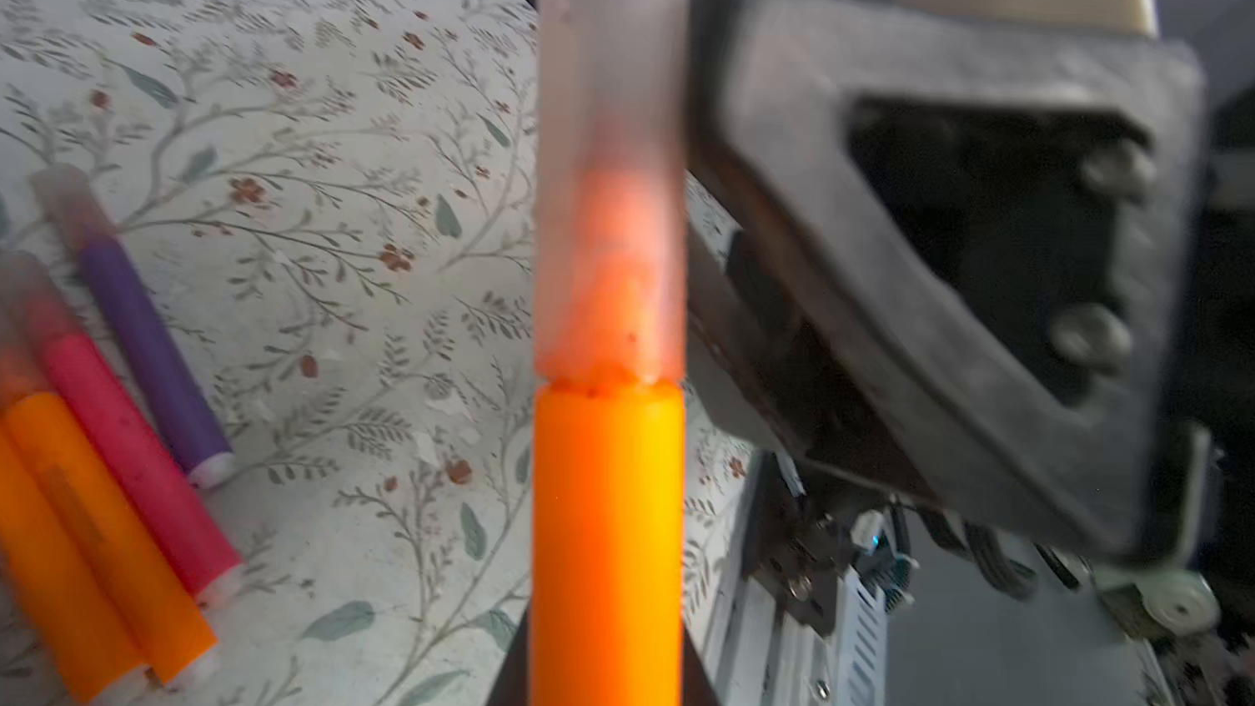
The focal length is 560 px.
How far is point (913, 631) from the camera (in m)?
0.397
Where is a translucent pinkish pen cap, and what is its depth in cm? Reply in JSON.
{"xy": [59, 185], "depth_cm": 21.8}
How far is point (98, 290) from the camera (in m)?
0.205
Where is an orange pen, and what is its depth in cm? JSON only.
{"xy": [76, 620], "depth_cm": 15.5}
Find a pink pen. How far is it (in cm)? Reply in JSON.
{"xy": [182, 526], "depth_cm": 17.9}
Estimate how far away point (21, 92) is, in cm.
23.6
